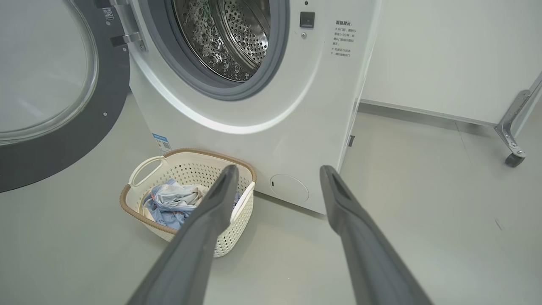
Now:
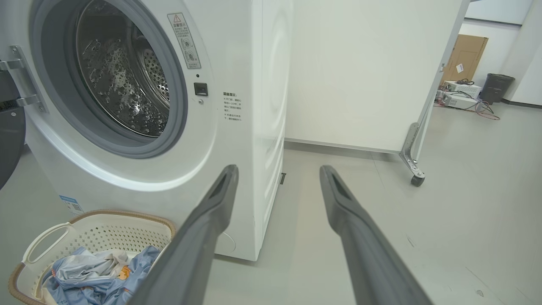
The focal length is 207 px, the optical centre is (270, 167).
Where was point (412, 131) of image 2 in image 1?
[519, 100]
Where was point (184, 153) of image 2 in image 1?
[274, 96]
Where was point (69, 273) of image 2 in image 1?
[165, 198]
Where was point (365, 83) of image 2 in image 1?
[471, 34]
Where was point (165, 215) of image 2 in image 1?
[245, 159]
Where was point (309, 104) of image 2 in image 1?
[394, 59]
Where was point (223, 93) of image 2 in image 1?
[336, 22]
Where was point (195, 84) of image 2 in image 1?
[302, 13]
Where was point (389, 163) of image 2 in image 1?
[478, 137]
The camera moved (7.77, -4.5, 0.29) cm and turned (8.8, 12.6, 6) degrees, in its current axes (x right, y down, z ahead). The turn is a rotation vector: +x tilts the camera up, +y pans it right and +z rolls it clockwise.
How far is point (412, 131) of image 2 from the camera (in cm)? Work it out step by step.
In image 1: (519, 100)
Lens distortion: too large to triangulate
Depth ≈ 92.0 cm
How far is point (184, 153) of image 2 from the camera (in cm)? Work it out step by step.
In image 1: (274, 96)
Lens distortion: small
Corrected for the turn = (274, 96) rotated by (-8.8, -12.6, -6) degrees = (223, 131)
Disparity in x = 223 − 184 = 39 px
Pixels from centre = 223 − 270 = -47 px
Depth = (focal length × move right − pixels from centre × move ahead) / disparity = (207 × 7.77 − (-47) × 0.29) / 39 = (1608.39 − (-13.63)) / 39 = 1622.02 / 39 = 41.6 cm
